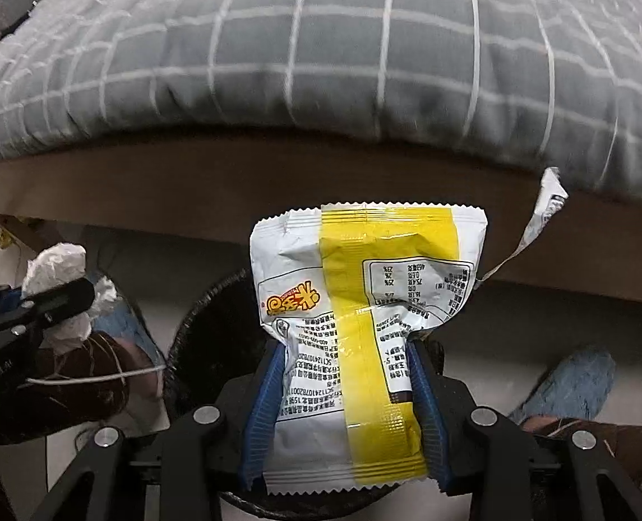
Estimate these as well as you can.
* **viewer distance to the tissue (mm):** 139
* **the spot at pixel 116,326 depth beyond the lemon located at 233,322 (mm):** no lemon visible
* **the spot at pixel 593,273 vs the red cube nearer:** not in the image
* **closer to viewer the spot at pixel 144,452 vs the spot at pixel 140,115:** spot at pixel 144,452
